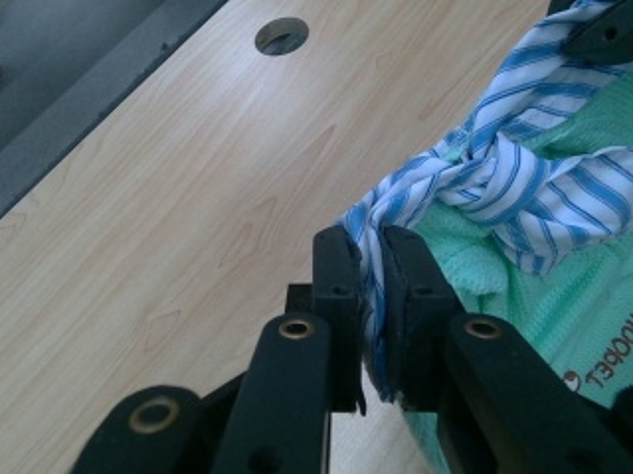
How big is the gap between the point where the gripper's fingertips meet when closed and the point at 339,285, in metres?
0.035

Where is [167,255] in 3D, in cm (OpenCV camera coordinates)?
(-10.3, 1.3, 29.8)

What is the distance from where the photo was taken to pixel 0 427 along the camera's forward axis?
0.876 ft

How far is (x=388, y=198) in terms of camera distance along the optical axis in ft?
0.315

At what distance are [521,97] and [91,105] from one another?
1355 mm

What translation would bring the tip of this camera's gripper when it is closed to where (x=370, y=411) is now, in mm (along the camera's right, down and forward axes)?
(18, 86, 115)

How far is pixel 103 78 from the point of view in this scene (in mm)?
1260

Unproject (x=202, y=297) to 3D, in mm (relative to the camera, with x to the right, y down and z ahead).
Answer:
(-74, 39, 279)

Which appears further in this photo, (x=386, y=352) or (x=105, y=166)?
(x=105, y=166)

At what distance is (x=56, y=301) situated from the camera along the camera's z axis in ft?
0.984

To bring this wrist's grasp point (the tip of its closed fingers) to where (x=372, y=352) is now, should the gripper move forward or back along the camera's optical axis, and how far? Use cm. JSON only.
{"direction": "back", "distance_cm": 2.3}

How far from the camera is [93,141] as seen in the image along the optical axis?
0.363m

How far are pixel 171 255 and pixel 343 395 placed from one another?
9.62 inches

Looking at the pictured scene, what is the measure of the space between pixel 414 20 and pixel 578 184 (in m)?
0.298

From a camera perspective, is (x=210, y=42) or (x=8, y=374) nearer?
(x=8, y=374)

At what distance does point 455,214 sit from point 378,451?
0.161 meters

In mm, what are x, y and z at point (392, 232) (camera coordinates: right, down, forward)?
(16, -1, 92)

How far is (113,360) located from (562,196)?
0.267 m

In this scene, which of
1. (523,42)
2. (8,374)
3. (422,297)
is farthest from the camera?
(8,374)

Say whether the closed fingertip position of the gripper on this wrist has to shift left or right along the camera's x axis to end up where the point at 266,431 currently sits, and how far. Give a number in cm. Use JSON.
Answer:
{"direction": "left", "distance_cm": 1.7}

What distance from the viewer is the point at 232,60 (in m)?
0.373

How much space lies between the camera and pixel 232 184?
1.030ft

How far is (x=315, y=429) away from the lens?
0.051 metres

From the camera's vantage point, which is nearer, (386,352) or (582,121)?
(386,352)

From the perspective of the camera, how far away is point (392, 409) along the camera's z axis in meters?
0.226

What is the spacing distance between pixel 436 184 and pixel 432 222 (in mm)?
16

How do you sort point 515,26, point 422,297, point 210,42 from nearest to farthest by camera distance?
point 422,297 → point 515,26 → point 210,42
